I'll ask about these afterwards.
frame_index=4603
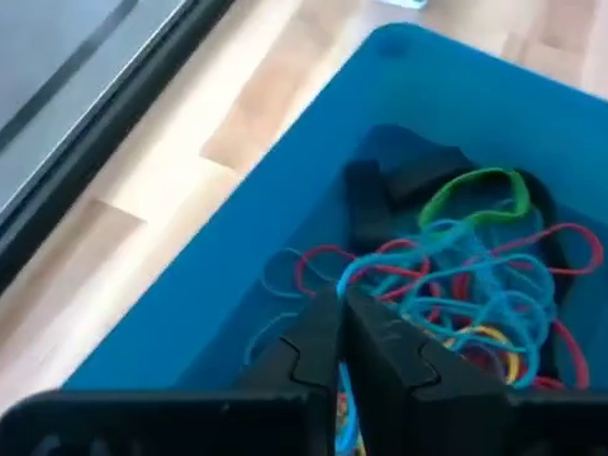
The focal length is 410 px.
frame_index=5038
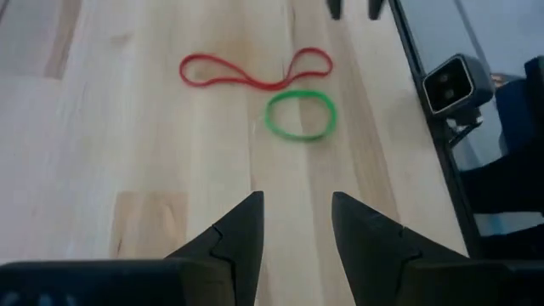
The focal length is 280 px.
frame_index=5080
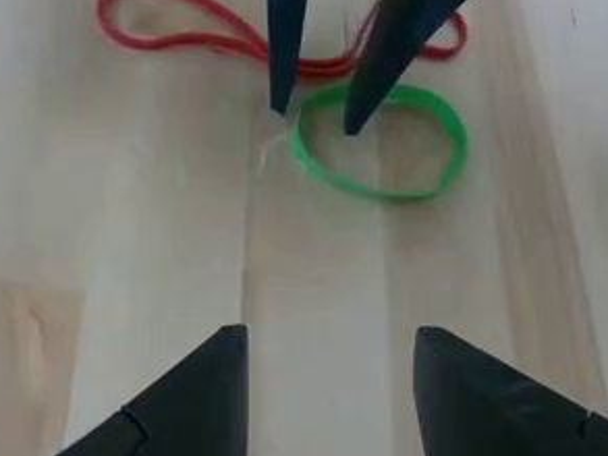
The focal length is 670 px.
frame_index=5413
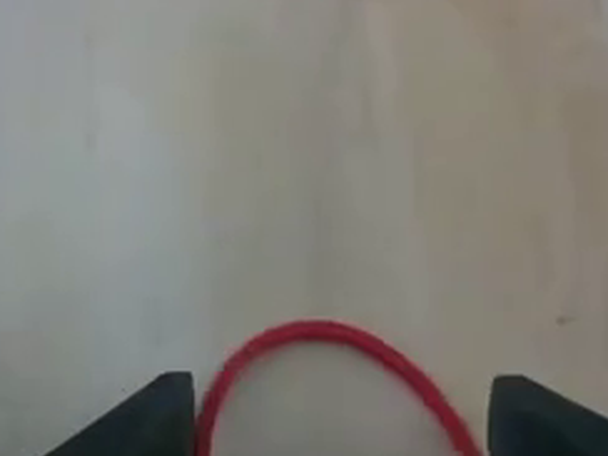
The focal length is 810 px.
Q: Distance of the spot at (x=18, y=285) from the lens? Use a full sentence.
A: From the lens, the spot at (x=18, y=285) is about 0.105 m away.
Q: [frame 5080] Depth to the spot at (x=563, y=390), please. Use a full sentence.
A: The camera sees the spot at (x=563, y=390) at a depth of 0.218 m.
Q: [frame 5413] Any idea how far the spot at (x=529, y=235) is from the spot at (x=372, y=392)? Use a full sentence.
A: Measured point to point, the spot at (x=529, y=235) and the spot at (x=372, y=392) are 0.038 m apart.
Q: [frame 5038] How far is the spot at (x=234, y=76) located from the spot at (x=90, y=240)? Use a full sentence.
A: The vector from the spot at (x=234, y=76) to the spot at (x=90, y=240) has a length of 0.156 m.
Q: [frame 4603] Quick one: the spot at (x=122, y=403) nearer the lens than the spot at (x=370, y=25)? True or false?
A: true
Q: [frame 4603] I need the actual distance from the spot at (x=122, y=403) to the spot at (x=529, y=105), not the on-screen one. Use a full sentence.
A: The Euclidean distance from the spot at (x=122, y=403) to the spot at (x=529, y=105) measures 0.236 m.
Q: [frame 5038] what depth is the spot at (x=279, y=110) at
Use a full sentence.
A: The camera is separated from the spot at (x=279, y=110) by 0.232 m.
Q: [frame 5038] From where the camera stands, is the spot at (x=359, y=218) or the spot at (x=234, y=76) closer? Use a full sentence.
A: Comparing the spot at (x=359, y=218) with the spot at (x=234, y=76), the nearer to the camera is the spot at (x=359, y=218).
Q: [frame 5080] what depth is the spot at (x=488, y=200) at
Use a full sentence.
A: The spot at (x=488, y=200) is at a depth of 0.242 m.
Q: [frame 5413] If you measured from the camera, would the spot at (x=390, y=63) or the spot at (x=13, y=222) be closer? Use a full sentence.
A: Comparing the spot at (x=390, y=63) with the spot at (x=13, y=222), the nearer to the camera is the spot at (x=13, y=222).
